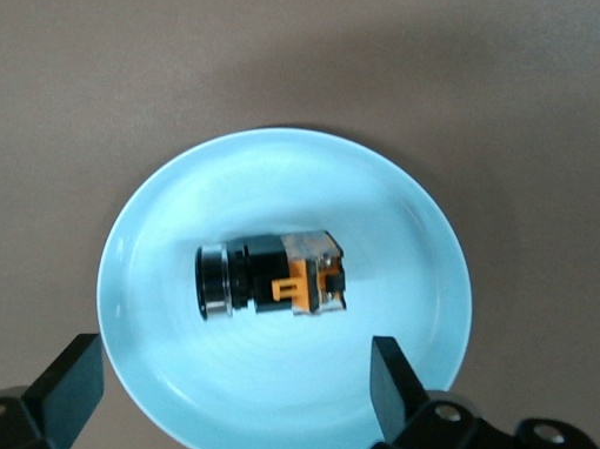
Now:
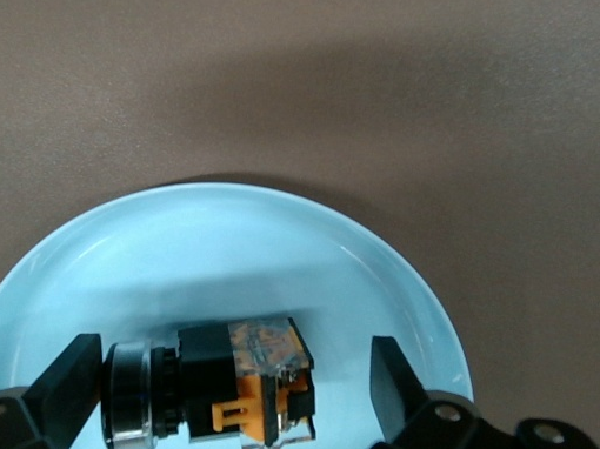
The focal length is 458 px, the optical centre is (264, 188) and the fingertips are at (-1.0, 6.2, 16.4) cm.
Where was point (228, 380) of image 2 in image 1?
[282, 265]
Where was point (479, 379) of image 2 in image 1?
[477, 274]
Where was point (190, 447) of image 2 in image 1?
[256, 317]
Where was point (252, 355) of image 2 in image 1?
[299, 250]
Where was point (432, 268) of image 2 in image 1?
[440, 189]
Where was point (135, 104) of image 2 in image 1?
[209, 76]
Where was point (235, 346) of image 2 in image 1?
[286, 246]
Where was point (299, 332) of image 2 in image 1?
[333, 238]
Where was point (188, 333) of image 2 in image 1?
[252, 239]
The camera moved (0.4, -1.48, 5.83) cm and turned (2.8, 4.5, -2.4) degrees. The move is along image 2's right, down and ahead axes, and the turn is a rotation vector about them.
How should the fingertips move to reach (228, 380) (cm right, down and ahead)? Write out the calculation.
In image 1: (282, 265)
Lens distortion: small
Without the rotation = (282, 265) rotated by (-2.8, -4.5, 2.4) degrees = (242, 288)
Disparity in y = 288 - 380 = -92 px
Pixels from centre = 288 - 188 = 100 px
Depth = (focal length · move down - pixels from centre · move ahead) / disparity = (458 · (-1.48) - 100 · 5.83) / (-92) = (-677.84 - 583) / (-92) = -1260.84 / (-92) = 13.7 cm
Right of the camera = (x - centre x) · depth / focal length = (228 - 264) · 13.7 / 458 = -1.1 cm
Down from the camera = (y - centre y) · depth / focal length = (380 - 188) · 13.7 / 458 = 5.7 cm
From the fingertips = (right, down, depth) - fingertips = (-1.1, 5.7, 13.7) - (-1.0, 6.2, 16.4) = (-0.1, -0.5, -2.7) cm
Between the fingers? maybe
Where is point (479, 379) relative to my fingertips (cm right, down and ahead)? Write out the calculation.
In image 1: (477, 274)
Lens distortion: small
Without the rotation = (477, 274) rotated by (-2.8, -4.5, 2.4) degrees = (433, 302)
Disparity in y = 302 - 379 = -77 px
Pixels from centre = 302 - 188 = 114 px
Depth = (focal length · move down - pixels from centre · move ahead) / disparity = (458 · (-1.48) - 114 · 5.83) / (-77) = (-677.84 - 664.62) / (-77) = -1342.46 / (-77) = 17.4 cm
Right of the camera = (x - centre x) · depth / focal length = (479 - 264) · 17.4 / 458 = 8.2 cm
Down from the camera = (y - centre y) · depth / focal length = (379 - 188) · 17.4 / 458 = 7.3 cm
From the fingertips = (right, down, depth) - fingertips = (8.2, 7.3, 17.4) - (-1.0, 6.2, 16.4) = (9.2, 1.1, 1.0) cm
Between the fingers? no
